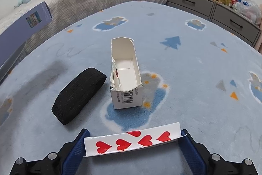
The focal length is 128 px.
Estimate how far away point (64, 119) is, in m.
0.106
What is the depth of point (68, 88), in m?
0.111
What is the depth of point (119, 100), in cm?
11.8
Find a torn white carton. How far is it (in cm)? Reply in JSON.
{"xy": [126, 75], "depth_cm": 11.6}
